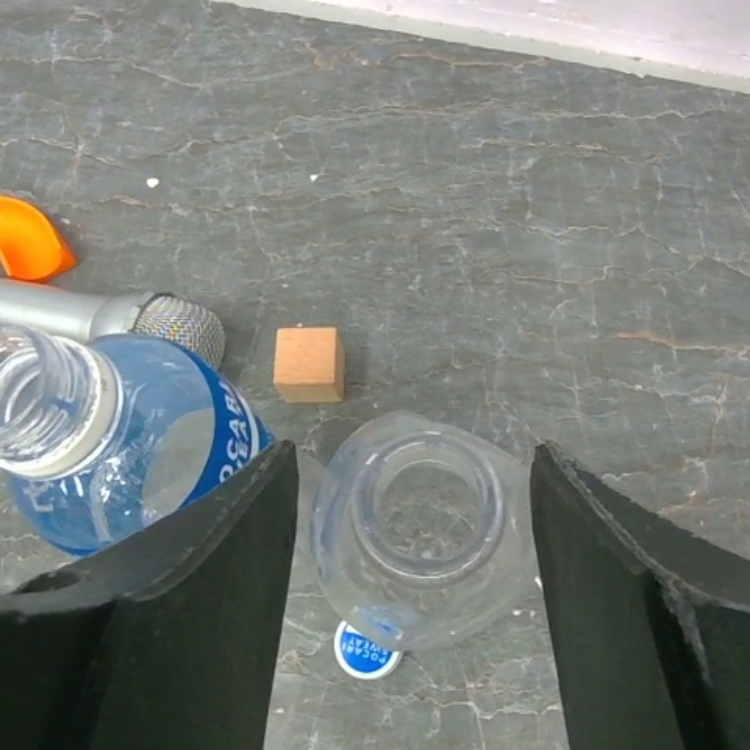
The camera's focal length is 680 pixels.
Q1. Should the jaws be shifted right to match up with the cap at (367, 660)? True or false?
A1. false

Q2. How far are the gripper fingertips from the bottle at (114, 425)?
A2. 6.7 centimeters

Q3. How far forward is the cap at (367, 660), measured from the fingertips along where the gripper points?
A3. 0.8 centimeters

